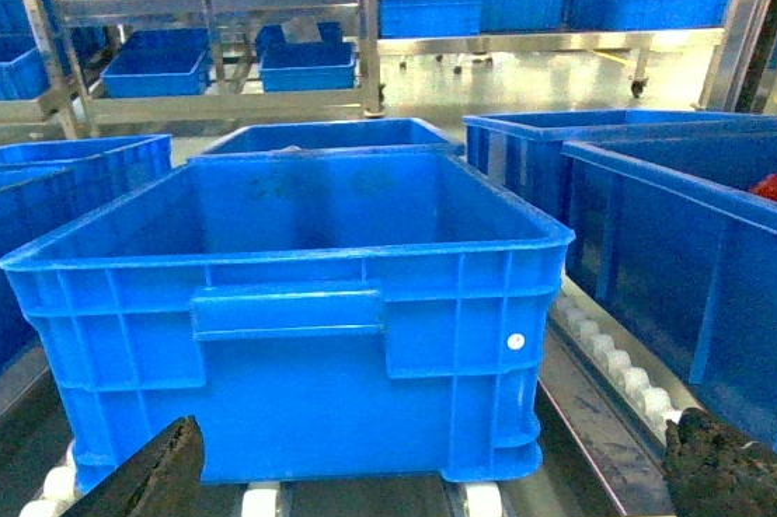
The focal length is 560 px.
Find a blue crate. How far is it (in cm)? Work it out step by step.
Position in the image: (341, 310)
Edges: (34, 324), (546, 311)
Apparent size = sqrt((546 - 34)^2 + (324 - 311)^2) = 512 px
Physical size: about 28.9 cm
Distance from the camera = focal length * physical size / apparent size = 560 * 28.9 / 512 = 31.6 cm
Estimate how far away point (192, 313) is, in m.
0.292
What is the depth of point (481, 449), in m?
0.351
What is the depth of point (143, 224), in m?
0.501
